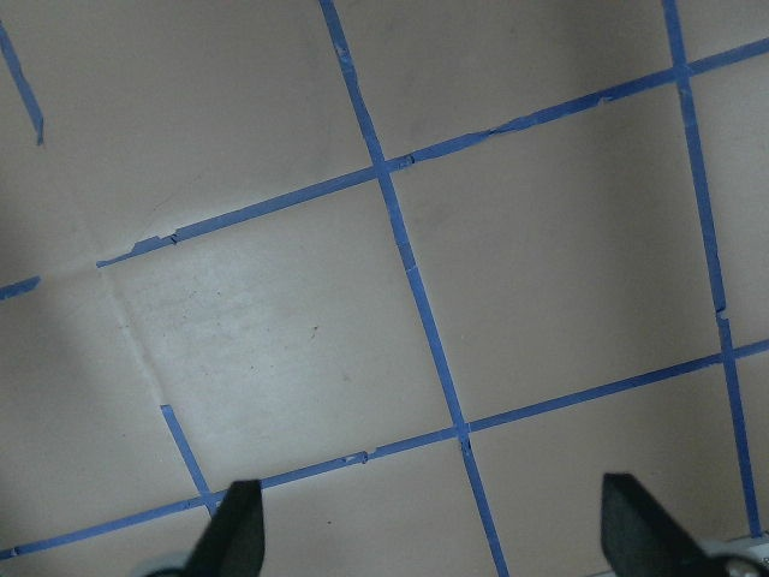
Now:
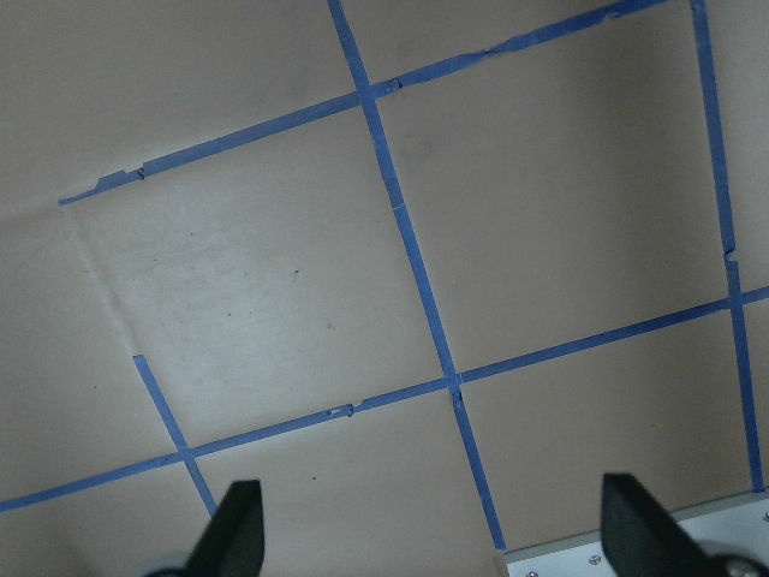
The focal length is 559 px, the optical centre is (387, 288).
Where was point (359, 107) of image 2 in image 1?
[375, 180]
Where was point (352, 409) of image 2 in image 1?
[366, 456]
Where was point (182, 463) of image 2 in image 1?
[203, 507]
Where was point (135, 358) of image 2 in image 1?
[162, 408]
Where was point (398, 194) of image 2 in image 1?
[410, 257]
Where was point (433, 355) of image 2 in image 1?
[443, 406]
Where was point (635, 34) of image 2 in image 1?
[627, 115]
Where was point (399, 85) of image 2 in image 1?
[412, 161]
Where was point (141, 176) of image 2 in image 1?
[173, 241]
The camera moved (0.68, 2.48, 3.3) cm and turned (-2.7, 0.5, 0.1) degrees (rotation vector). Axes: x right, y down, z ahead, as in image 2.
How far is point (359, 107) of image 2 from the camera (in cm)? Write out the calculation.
Match in image 1: (375, 180)
Lens distortion: small
Without the rotation = (375, 180) rotated by (2.7, -0.5, -0.1) degrees = (370, 152)
Shift in y = 152 - 107 = 45 px
Pixels from centre = 152 - 288 = -136 px
Depth = (focal length × move down - pixels from centre × move ahead) / shift = (559 × 2.48 - (-136) × 3.3) / 45 = (1386.32 - (-448.8)) / 45 = 1835.12 / 45 = 40.8 cm
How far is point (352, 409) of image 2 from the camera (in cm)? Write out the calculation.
Match in image 1: (366, 456)
Lens distortion: small
Without the rotation = (366, 456) rotated by (2.7, -0.5, -0.1) degrees = (362, 428)
Shift in y = 428 - 409 = 19 px
Pixels from centre = 428 - 288 = 140 px
Depth = (focal length × move down - pixels from centre × move ahead) / shift = (559 × 2.48 - 140 × 3.3) / 19 = (1386.32 - 462) / 19 = 924.32 / 19 = 48.6 cm
